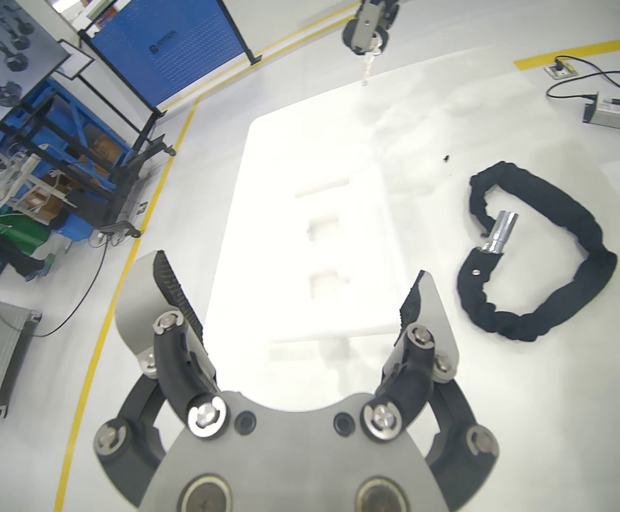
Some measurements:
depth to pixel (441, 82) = 44.3 cm
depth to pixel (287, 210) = 39.2 cm
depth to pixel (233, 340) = 35.3 cm
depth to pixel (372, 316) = 25.9 cm
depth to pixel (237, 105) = 221.2 cm
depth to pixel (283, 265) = 34.4 cm
